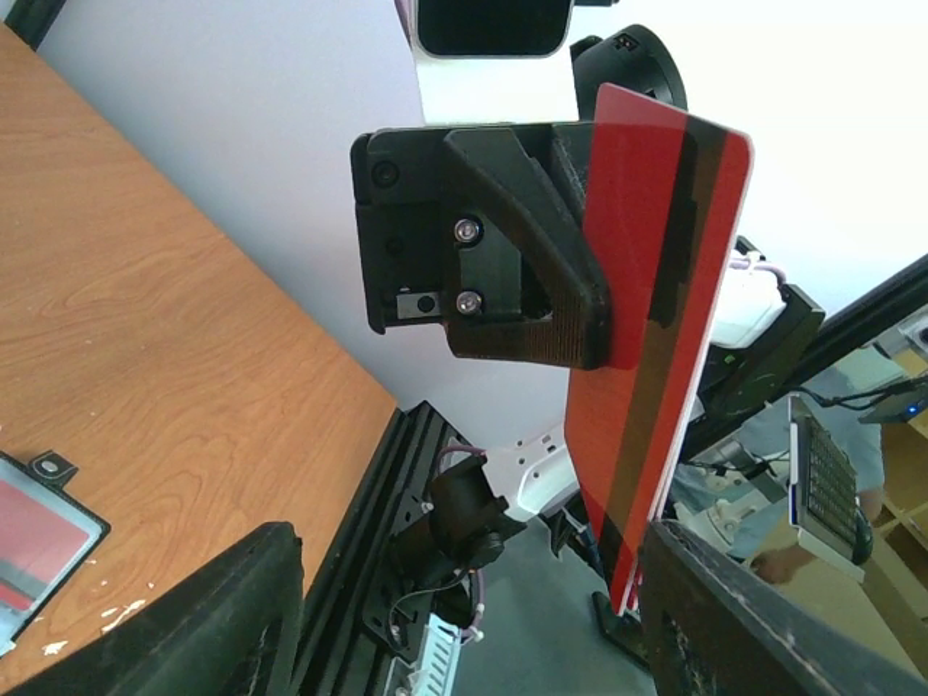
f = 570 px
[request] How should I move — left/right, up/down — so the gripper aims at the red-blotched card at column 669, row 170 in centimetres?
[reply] Just 2.9 cm to the right and 6.1 cm up.
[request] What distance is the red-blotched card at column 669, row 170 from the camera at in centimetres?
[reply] That's 8.2 cm.
